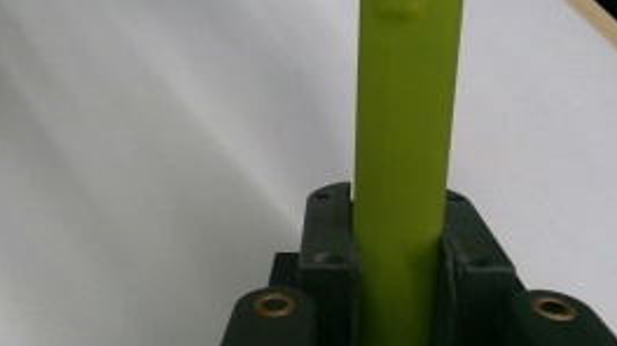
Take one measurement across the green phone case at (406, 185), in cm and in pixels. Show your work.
True span ≈ 1.4 cm
Opposite edges: (354, 183), (445, 187)
Span in pixels = √((445 - 354)² + (187 - 183)²) = 91 px
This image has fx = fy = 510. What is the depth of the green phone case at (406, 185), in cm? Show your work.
Distance from the camera = focal length · true span / span in pixels = 510 · 1.4 / 91 = 7.8 cm
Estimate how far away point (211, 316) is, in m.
0.15
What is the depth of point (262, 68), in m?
0.21
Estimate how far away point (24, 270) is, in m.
0.14
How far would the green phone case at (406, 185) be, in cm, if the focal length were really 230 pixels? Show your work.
Distance from the camera = focal length · true span / span in pixels = 230 · 1.4 / 91 = 3.5 cm
